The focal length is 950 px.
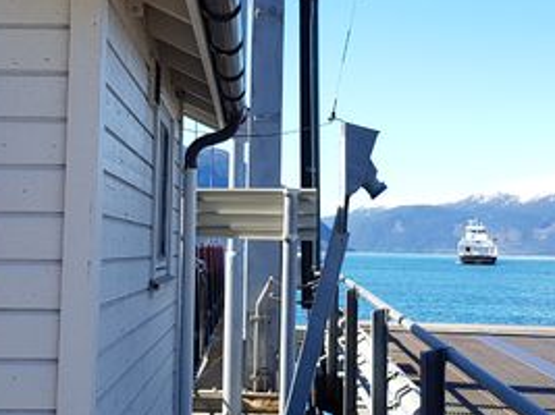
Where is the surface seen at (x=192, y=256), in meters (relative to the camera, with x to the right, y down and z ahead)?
(-0.64, 0.36, 7.16)

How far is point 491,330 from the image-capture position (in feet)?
41.9

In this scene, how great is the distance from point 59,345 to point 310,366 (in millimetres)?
2660

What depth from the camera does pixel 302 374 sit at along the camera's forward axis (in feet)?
17.7

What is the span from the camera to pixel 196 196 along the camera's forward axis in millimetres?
7236

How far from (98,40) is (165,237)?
2629 millimetres

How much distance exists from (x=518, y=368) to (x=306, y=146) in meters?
4.71

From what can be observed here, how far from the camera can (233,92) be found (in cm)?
445

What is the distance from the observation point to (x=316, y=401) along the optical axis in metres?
11.2

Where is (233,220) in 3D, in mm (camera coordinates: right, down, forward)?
(-377, 112, 8170)

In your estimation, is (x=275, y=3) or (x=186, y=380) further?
(x=275, y=3)

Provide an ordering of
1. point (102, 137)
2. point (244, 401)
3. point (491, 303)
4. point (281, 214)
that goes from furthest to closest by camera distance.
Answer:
1. point (491, 303)
2. point (244, 401)
3. point (281, 214)
4. point (102, 137)

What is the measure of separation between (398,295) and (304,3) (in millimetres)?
55678

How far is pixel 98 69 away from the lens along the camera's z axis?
291cm

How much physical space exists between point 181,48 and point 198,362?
10.1 m

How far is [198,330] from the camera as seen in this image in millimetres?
15079

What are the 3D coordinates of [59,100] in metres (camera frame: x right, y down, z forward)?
(-0.67, -0.33, 2.90)

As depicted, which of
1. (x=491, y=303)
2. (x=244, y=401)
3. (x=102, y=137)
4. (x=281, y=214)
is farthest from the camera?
(x=491, y=303)

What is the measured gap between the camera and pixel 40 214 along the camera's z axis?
2901 mm

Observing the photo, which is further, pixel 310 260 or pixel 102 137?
pixel 310 260

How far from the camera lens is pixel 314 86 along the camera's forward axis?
1317 cm

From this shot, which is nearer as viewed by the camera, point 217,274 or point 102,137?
point 102,137

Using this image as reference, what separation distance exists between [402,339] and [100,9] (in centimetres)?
810
